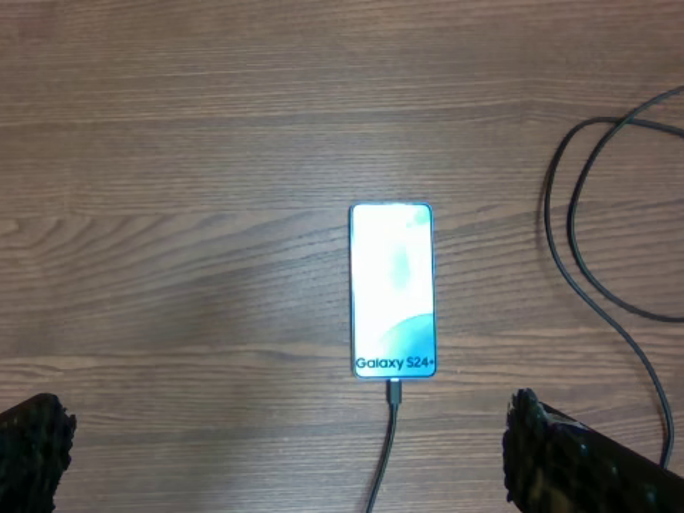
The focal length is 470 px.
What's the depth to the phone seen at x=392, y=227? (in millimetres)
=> 419
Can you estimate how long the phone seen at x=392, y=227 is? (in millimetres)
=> 155
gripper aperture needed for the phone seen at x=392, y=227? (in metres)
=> 0.075
